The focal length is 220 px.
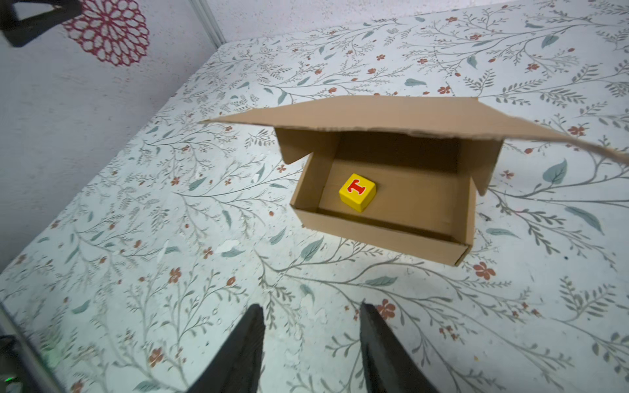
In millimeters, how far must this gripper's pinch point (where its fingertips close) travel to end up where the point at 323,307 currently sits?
125

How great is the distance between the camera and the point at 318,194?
0.265 meters

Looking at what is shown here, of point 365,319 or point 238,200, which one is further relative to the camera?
point 238,200

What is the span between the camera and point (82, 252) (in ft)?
1.126

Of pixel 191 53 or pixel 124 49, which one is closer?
pixel 124 49

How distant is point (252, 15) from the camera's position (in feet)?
2.048

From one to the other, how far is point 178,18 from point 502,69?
0.769 metres

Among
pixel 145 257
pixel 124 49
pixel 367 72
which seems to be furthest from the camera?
pixel 124 49

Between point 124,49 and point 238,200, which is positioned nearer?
point 238,200

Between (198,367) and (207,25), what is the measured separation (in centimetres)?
81.8

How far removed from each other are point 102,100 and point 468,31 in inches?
29.91

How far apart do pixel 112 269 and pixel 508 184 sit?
1.633 feet

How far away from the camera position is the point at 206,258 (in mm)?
273

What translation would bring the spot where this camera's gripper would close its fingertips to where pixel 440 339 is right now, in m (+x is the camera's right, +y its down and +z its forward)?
(0.101, 0.057, 0.077)

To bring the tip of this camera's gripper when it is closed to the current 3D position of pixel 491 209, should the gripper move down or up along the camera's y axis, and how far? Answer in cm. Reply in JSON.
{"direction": "up", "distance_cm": 3.5}

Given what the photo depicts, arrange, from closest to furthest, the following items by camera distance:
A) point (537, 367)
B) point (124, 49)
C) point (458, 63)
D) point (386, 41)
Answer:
point (537, 367) < point (458, 63) < point (386, 41) < point (124, 49)

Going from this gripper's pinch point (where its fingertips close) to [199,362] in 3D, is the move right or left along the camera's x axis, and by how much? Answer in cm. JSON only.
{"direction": "left", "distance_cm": 11.0}

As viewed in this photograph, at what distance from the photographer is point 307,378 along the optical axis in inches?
7.30

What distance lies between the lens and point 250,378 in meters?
0.079

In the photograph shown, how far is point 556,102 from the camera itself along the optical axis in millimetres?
255

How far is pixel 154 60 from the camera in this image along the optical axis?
22.77 inches

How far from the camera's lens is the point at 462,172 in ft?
0.692

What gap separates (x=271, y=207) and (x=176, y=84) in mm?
577

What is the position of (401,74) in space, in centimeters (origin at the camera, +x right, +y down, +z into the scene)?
(14.6, -18.0, 36.0)

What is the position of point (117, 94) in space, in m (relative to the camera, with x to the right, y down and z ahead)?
(-0.465, -0.217, 0.524)

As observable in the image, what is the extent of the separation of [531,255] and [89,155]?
0.770 m

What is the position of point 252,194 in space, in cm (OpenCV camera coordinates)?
(-8.4, 0.3, 31.0)
